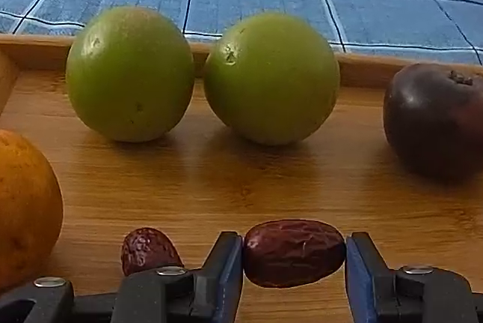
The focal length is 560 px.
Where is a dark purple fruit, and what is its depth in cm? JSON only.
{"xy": [447, 123], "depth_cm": 24.1}
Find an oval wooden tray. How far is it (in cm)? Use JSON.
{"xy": [197, 183], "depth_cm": 23.1}
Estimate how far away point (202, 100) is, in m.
0.281
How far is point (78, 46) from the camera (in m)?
0.222
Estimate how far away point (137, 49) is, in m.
0.221
